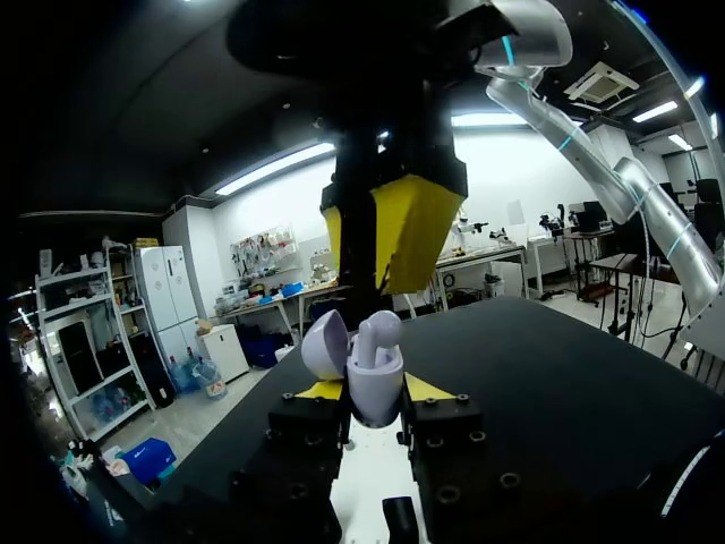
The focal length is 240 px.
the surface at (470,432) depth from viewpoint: 0.2 feet
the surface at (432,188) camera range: 0.2 feet
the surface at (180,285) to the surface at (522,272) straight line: 14.1 feet
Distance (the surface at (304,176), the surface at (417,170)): 11.7 feet
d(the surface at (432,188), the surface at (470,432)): 0.3 feet
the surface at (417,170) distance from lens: 0.2 feet
